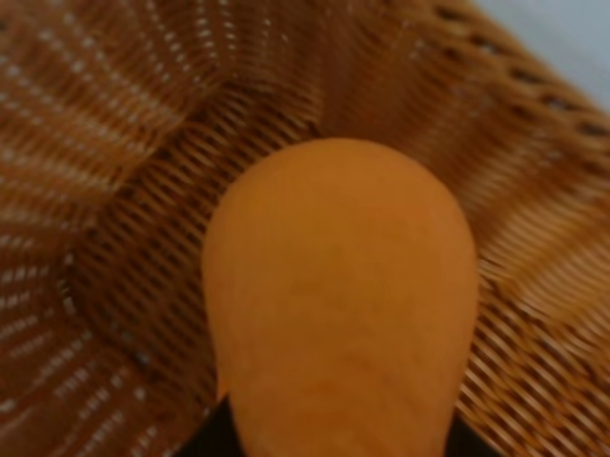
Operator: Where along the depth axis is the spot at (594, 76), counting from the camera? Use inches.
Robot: 9.6 inches.
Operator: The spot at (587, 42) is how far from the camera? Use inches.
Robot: 9.6 inches.
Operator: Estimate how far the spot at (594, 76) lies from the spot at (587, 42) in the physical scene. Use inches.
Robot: 0.6 inches.
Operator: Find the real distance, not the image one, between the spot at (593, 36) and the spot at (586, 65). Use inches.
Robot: 0.5 inches.
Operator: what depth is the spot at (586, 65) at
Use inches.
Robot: 9.6 inches.
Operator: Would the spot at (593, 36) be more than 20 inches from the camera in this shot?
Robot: No.
